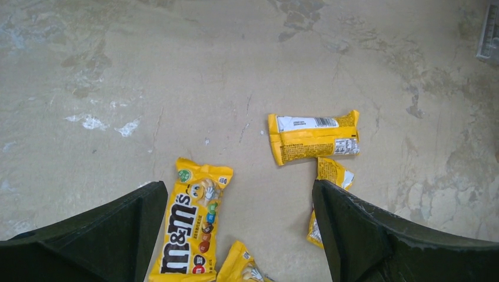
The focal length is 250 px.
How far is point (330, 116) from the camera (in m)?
0.36
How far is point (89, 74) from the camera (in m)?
0.28
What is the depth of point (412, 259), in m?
0.06
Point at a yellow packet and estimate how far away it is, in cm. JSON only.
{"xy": [305, 137], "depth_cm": 31.5}
